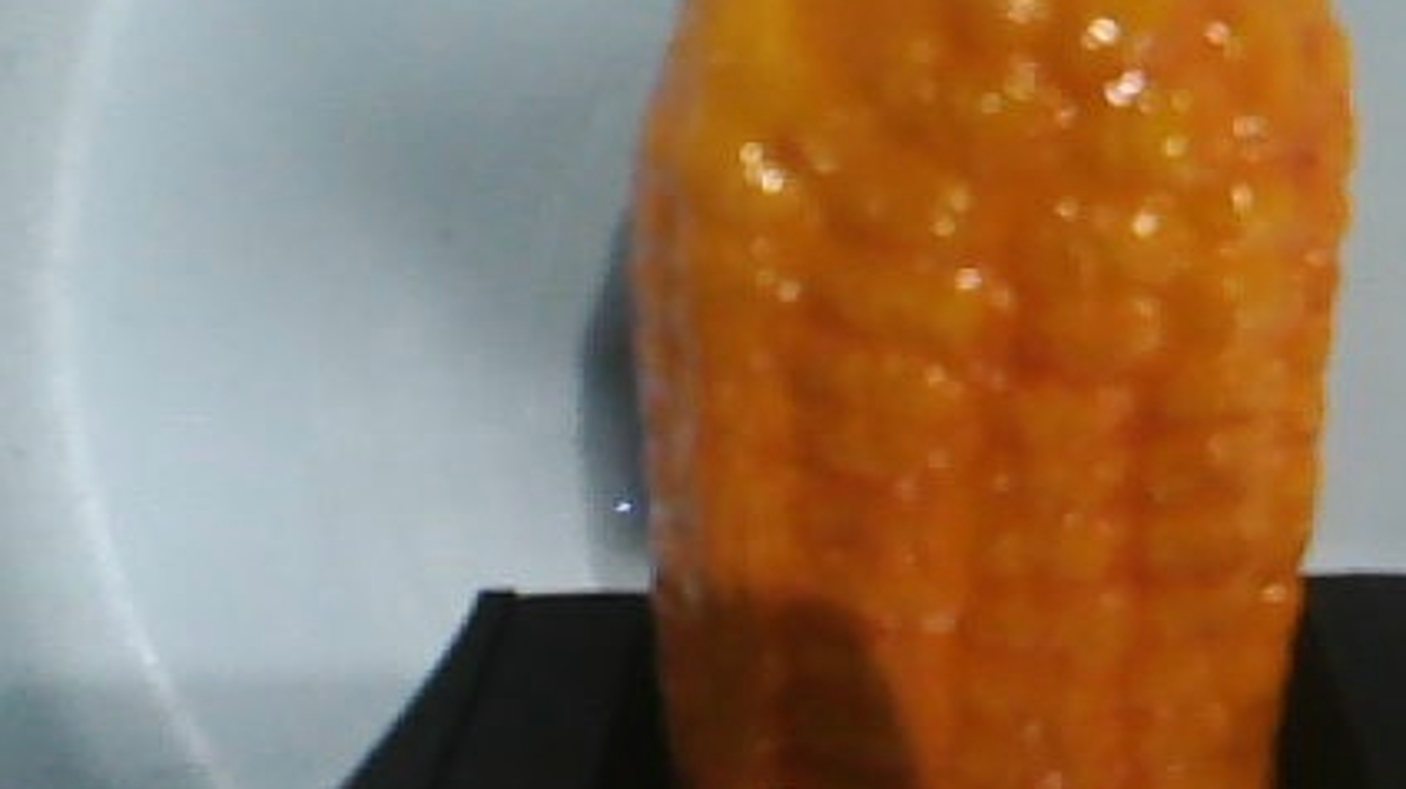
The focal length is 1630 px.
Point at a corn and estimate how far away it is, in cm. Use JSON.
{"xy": [996, 160], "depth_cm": 8.5}
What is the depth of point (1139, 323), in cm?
8.8
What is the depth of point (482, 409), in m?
0.147
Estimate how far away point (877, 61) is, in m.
0.085
